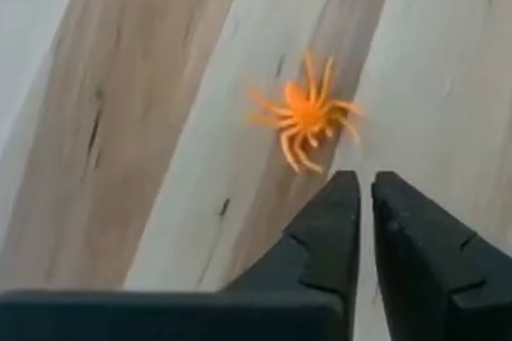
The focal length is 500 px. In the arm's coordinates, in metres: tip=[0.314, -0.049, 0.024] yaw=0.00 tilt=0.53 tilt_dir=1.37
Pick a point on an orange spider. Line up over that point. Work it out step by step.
Orange spider: pixel (305, 114)
Going straight down, the gripper lands at: (345, 196)
Error right in the image ≈ -0.012 m
Error up in the image ≈ 0.023 m
Image right, in the arm's axes = (cos(yaw), sin(yaw)) = (cos(0.00), sin(0.00)) = (1.000, 0.000)
Image up, in the arm's axes = (-sin(yaw), cos(yaw)) = (0.000, 1.000)
Move = error right × image right + error up × image up = -0.012 × (1.000, 0.000) + 0.023 × (0.000, 1.000) = (-0.012, 0.023) m
Goal = tip + move = (0.314, -0.049) + (-0.012, 0.023) = (0.302, -0.026) m
Length of the move = √((-0.012)² + 0.023²) = 0.026 m
Lined up before moving (within 0.02 m)? 0.026 ≥ 0.02, so no
